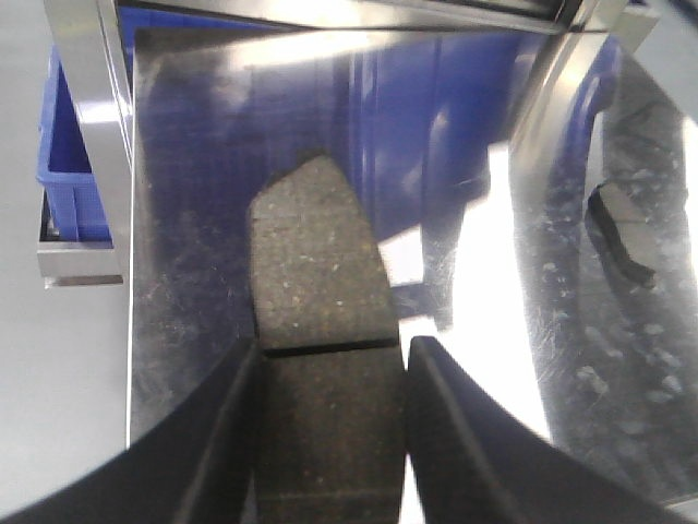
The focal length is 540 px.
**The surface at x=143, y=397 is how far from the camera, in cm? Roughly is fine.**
About 33 cm from the camera.

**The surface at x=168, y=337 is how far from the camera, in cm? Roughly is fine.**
About 36 cm from the camera.

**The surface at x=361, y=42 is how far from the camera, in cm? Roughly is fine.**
About 62 cm from the camera.

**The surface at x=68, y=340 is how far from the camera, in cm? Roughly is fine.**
About 125 cm from the camera.

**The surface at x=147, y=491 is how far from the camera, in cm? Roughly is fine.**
About 7 cm from the camera.

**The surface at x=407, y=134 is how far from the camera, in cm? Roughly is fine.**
About 53 cm from the camera.

